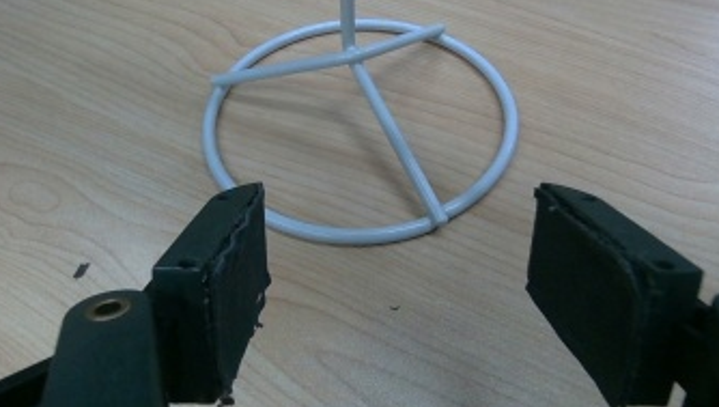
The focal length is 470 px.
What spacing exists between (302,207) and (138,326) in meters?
0.117

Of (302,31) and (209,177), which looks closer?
(209,177)

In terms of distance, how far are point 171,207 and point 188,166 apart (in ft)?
0.068

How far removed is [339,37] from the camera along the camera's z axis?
24.0cm

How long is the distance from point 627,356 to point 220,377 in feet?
0.200

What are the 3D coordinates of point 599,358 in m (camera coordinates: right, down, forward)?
(0.039, 0.025, 0.078)

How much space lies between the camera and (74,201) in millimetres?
183

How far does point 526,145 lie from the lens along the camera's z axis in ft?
0.635

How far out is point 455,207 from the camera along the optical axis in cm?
17.1

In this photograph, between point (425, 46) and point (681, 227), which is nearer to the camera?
point (681, 227)

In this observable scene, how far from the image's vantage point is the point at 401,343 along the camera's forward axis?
0.146m

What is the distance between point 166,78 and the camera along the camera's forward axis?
225 millimetres

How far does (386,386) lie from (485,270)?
0.168 ft

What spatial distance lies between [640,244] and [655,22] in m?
0.228

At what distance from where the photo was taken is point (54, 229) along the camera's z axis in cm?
17.5

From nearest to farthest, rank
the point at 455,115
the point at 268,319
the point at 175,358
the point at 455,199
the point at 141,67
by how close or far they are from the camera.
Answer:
1. the point at 175,358
2. the point at 268,319
3. the point at 455,199
4. the point at 455,115
5. the point at 141,67

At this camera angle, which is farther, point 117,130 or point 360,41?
point 360,41

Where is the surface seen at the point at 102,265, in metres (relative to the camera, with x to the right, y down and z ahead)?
(-0.091, 0.022, 0.166)

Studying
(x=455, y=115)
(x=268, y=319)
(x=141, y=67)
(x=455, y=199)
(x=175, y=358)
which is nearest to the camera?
(x=175, y=358)

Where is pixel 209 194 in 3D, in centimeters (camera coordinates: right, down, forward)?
(-5.8, -0.3, 18.2)

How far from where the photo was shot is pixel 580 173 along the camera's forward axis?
7.23 inches

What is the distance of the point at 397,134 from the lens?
187 millimetres

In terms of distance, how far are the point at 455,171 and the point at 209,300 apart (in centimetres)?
13.5
